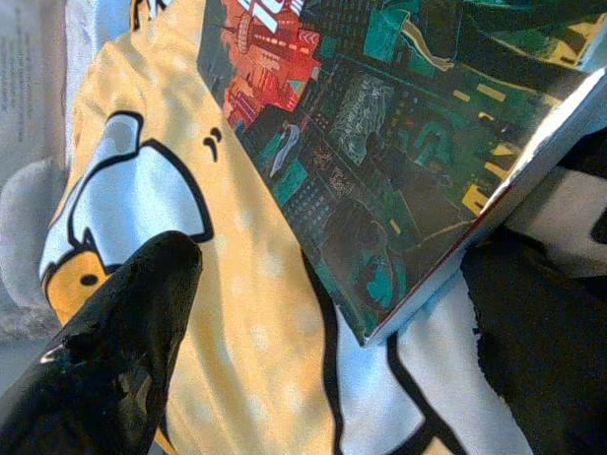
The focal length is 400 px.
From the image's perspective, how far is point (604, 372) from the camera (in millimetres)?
58

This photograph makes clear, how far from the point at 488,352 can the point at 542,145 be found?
1.68 inches

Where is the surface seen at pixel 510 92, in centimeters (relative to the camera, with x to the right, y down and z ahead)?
(3.8, -2.5, 7.3)

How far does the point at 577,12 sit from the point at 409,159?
1.58 inches

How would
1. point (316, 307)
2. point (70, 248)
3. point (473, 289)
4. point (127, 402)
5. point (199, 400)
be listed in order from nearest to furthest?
point (127, 402)
point (473, 289)
point (316, 307)
point (199, 400)
point (70, 248)

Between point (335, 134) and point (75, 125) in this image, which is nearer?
point (335, 134)

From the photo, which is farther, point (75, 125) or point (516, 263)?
point (75, 125)

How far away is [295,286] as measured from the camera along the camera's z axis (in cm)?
14.6

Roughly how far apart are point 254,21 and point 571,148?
0.133 metres

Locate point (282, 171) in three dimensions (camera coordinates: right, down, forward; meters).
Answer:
(-0.008, -0.020, 0.146)

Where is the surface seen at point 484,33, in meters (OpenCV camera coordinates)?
(0.035, -0.037, 0.076)

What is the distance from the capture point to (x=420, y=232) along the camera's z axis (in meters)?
0.093

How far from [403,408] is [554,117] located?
8.0 cm

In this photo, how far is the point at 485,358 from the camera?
0.274 ft

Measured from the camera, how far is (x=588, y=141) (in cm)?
7.7

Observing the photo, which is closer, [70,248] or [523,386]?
[523,386]

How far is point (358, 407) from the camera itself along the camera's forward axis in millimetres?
114

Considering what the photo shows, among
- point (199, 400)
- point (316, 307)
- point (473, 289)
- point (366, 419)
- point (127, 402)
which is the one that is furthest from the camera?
point (199, 400)

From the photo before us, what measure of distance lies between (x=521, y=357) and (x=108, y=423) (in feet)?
0.232

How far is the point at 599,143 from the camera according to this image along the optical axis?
0.249ft

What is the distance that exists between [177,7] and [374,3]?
0.191 meters

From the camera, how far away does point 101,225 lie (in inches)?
9.34

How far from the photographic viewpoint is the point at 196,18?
0.221m
